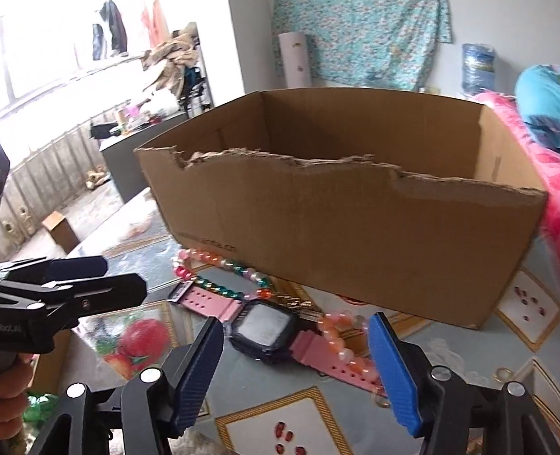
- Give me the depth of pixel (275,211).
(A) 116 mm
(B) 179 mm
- (B)
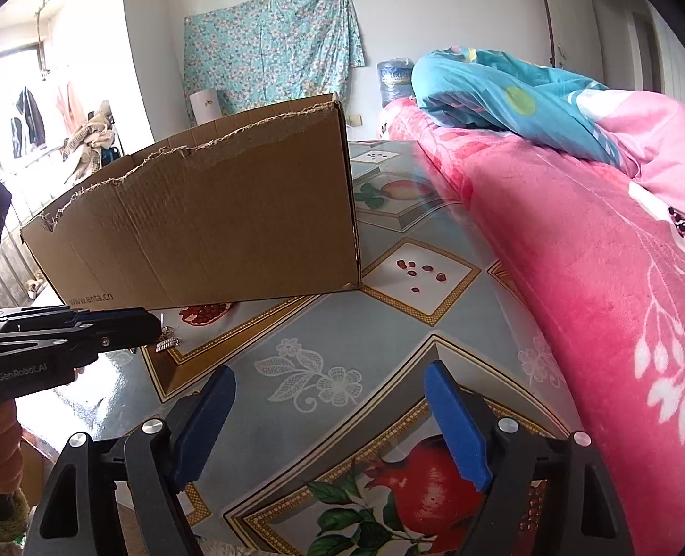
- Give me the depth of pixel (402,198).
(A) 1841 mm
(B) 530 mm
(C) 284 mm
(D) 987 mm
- (C)
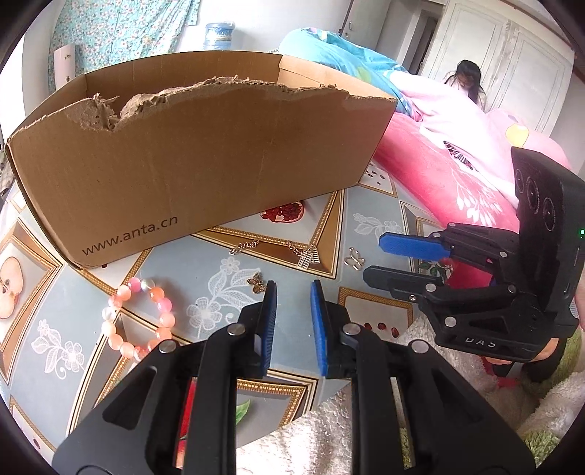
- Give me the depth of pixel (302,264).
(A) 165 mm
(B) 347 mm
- (A)
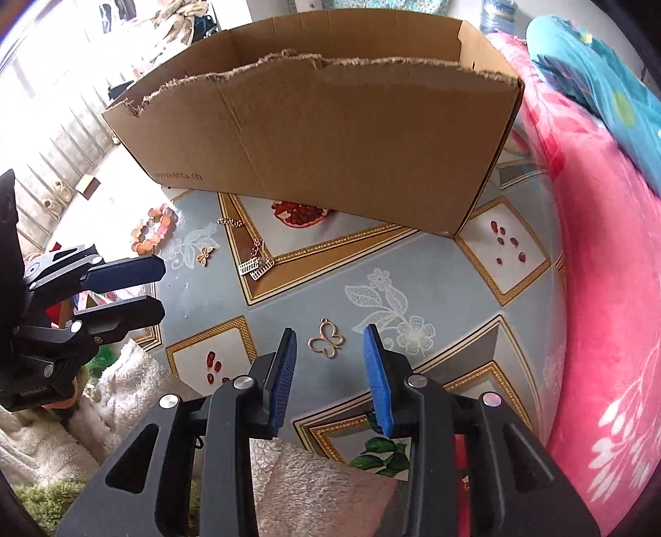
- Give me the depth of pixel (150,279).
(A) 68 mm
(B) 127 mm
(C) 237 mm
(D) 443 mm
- (B)
